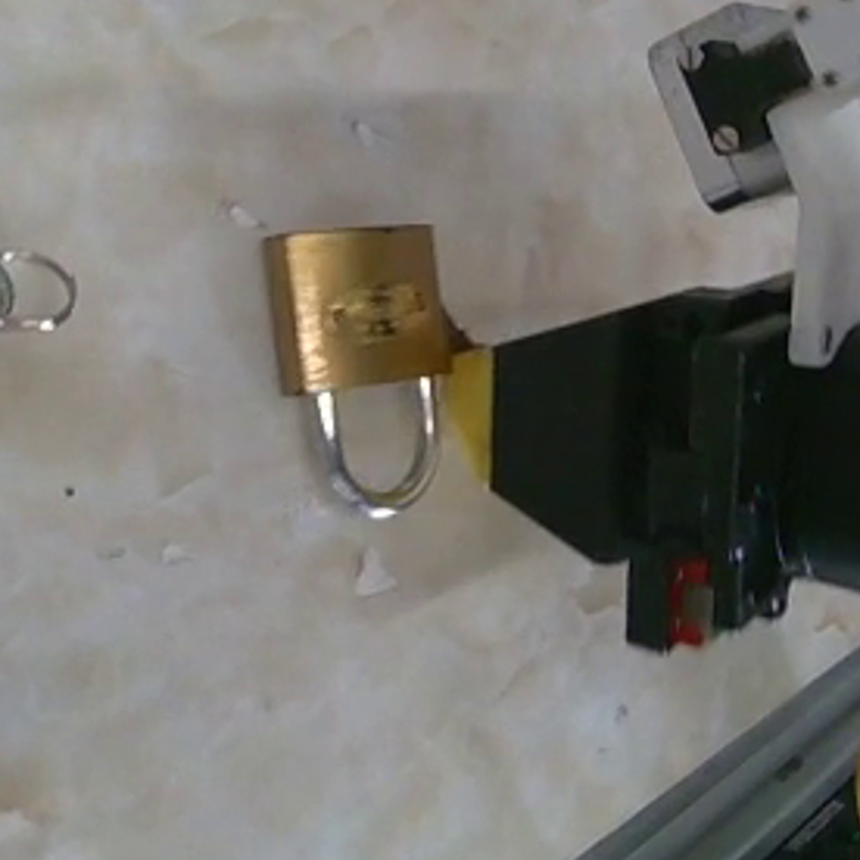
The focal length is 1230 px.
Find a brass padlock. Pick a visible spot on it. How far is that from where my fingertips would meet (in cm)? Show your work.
Where the fingertips would meet: at (360, 716), depth ≈ 9.4 cm
Brass padlock: at (359, 322), depth ≈ 30.8 cm
Ahead = object depth − fingertip depth = 30.8 − 9.4 = 21.4 cm
Right of the fingertips ≈ 0.2 cm
Down from the fingertips ≈ -2.1 cm
Distance = √(ahead² + right² + down²) = √(21.4² + 0.2² + (-2.1)²) = 21.5 cm
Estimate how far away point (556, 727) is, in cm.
36.0
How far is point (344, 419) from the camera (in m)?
0.314
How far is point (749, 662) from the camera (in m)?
0.443
